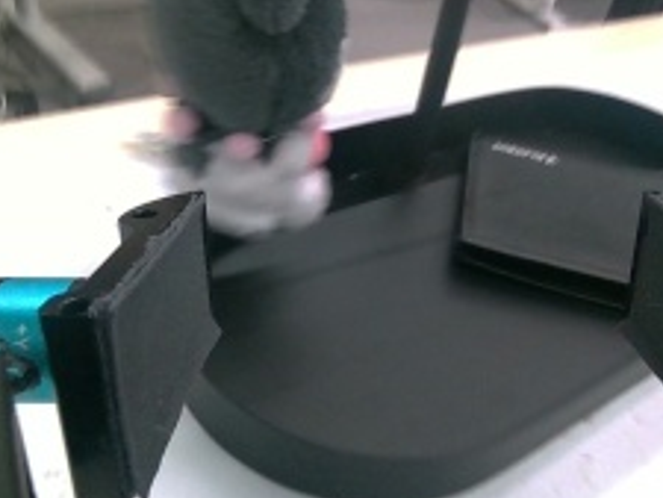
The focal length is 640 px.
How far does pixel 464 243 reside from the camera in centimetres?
26.8

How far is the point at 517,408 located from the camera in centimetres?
22.7

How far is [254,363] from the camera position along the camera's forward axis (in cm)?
22.7

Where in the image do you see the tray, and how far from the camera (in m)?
[390, 375], 0.232 m

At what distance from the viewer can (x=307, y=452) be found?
0.180m

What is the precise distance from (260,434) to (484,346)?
4.02 inches

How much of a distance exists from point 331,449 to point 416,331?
83 mm

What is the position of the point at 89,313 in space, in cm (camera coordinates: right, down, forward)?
(-2.6, 0.7, 7.1)

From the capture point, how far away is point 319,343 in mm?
238

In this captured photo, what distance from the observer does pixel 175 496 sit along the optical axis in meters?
0.192

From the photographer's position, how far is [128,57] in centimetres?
161.5

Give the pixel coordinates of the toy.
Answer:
(248, 39)

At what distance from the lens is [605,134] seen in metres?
0.359

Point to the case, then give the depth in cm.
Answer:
(552,210), 29.0 cm

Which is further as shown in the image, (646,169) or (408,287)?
(646,169)

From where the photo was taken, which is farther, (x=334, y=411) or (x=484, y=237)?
(x=484, y=237)

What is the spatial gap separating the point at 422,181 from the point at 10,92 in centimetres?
136.5

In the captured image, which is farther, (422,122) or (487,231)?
(422,122)

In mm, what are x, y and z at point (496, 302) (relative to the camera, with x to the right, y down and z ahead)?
(69, 22, 266)

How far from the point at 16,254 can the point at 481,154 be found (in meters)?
0.212
